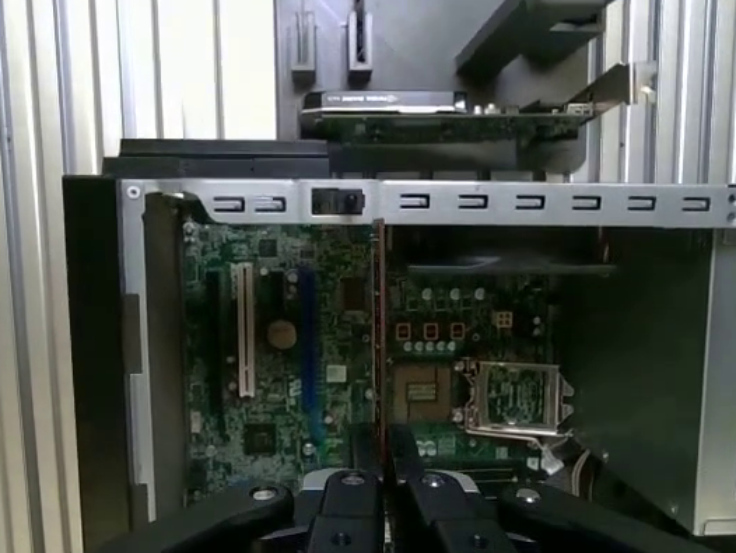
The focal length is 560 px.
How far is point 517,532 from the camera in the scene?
0.104 metres

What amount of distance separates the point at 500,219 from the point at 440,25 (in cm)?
20.3

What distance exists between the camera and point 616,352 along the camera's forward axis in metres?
0.315

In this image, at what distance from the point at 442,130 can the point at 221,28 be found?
160 mm

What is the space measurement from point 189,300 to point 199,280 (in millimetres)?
15

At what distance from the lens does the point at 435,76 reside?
1.191 ft

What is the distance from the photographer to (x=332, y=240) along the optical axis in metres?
0.366

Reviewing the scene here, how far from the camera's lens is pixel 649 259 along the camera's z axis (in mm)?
283

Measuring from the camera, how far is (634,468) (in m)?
0.297

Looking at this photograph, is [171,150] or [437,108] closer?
[171,150]

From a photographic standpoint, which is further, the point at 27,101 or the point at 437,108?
the point at 27,101

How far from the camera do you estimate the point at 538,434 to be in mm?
366

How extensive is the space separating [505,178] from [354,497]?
31.0 centimetres

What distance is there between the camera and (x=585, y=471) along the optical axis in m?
0.398

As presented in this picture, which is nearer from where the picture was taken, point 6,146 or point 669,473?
point 669,473

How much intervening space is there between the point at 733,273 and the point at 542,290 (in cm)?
14.7

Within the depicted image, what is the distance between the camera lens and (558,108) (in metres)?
0.315

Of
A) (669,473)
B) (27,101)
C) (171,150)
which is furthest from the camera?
(27,101)

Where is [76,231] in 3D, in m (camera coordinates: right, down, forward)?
(-0.107, -0.016, 0.197)

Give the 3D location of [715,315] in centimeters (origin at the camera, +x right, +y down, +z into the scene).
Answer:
(14.9, 1.7, 24.3)

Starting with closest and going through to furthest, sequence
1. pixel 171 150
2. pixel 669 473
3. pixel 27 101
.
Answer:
pixel 171 150 < pixel 669 473 < pixel 27 101

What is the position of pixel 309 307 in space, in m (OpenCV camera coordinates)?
(-0.038, 0.020, 0.362)

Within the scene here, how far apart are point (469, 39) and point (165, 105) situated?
0.201 m
